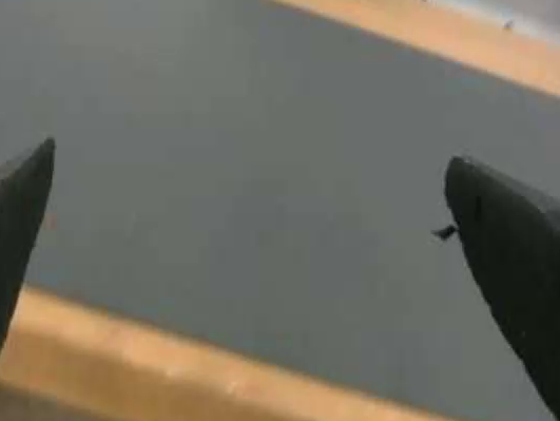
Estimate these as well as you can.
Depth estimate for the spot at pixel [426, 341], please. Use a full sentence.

The distance from the camera to the spot at pixel [426, 341] comes out to 23.5 centimeters.

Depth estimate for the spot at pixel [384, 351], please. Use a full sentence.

The distance from the camera to the spot at pixel [384, 351] comes out to 22.2 centimeters.

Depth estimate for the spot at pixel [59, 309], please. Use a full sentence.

The distance from the camera to the spot at pixel [59, 309] comes out to 17.7 centimeters.

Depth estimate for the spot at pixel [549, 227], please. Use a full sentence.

The distance from the camera to the spot at pixel [549, 227] comes out to 10.3 centimeters.

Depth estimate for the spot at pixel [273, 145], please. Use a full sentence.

The distance from the camera to the spot at pixel [273, 145] comes out to 31.0 centimeters.

